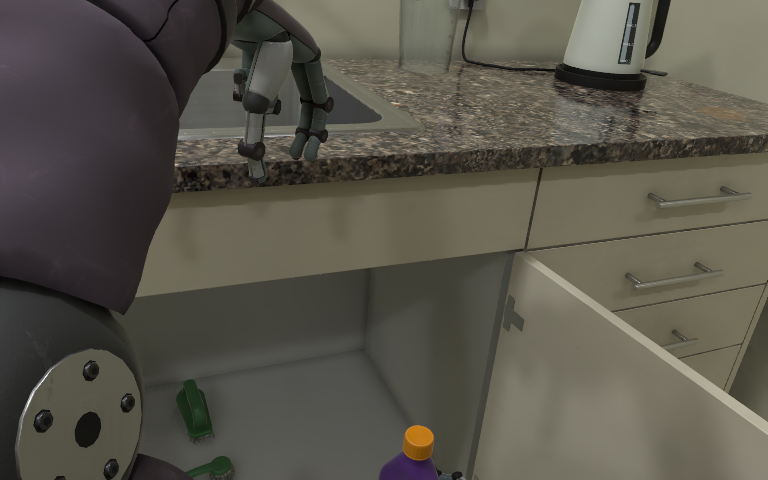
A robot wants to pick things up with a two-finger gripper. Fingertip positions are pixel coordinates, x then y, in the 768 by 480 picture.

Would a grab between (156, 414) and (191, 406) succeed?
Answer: No

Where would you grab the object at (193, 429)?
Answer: [[177, 412], [212, 403]]

